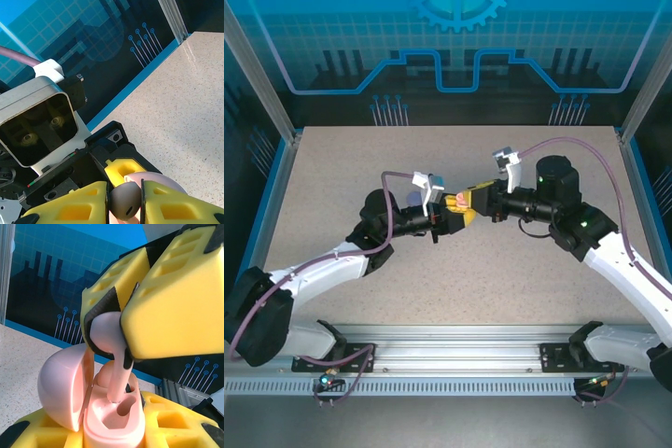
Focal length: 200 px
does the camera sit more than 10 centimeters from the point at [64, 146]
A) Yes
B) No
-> A
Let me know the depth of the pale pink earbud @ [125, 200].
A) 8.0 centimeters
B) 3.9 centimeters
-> A
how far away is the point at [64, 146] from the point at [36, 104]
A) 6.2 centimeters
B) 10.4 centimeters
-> A
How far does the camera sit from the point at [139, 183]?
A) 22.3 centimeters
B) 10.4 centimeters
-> B
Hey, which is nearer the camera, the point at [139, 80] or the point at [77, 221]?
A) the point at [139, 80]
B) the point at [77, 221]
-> B
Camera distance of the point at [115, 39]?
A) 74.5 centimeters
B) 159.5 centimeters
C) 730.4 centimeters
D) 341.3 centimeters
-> A
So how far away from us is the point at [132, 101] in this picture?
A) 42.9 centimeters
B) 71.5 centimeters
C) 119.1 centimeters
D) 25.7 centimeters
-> B
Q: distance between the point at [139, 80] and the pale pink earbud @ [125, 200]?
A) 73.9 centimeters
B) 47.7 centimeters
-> A
